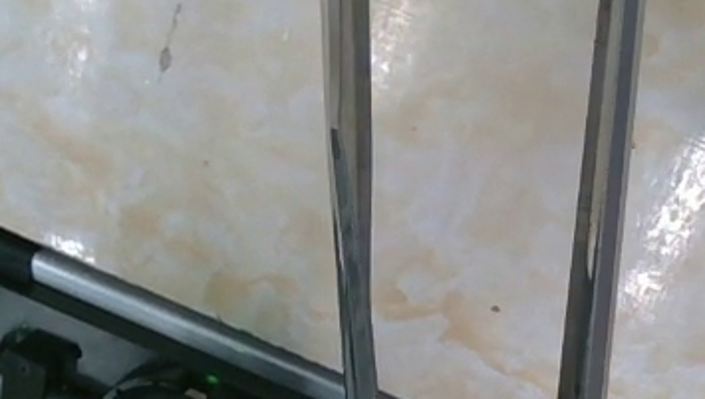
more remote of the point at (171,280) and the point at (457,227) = the point at (171,280)
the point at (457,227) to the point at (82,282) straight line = 14.4 centimeters
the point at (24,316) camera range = 33.6 centimeters
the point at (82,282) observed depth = 32.9 centimeters
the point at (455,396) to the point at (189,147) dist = 12.0 centimeters
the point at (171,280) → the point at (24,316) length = 6.1 centimeters
